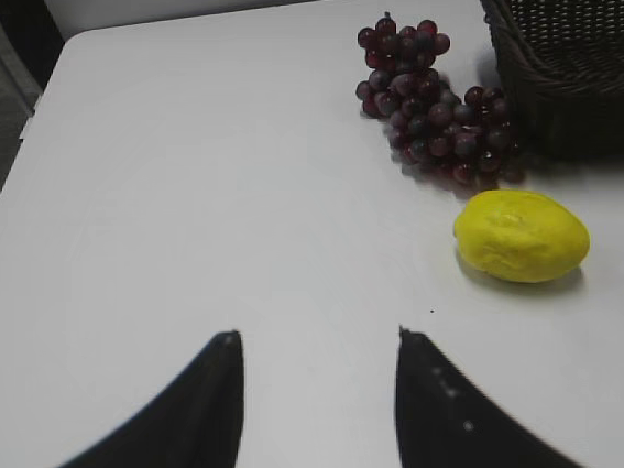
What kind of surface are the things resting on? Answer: They are resting on a plain, smooth white tabletop.
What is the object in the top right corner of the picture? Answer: A dark woven basket
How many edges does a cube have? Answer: A cube has twelve edges.
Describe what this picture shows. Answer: A bunch of dark red grapes, a shiny yellow lemon-like object and part of a dark basket sit on a white table, with two dark gripper fingers reaching in from the bottom.
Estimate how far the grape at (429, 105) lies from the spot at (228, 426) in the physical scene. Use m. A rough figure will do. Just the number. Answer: 0.42
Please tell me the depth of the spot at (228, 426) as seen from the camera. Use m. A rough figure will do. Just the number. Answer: 0.10
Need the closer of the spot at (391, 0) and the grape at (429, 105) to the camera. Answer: grape at (429, 105)
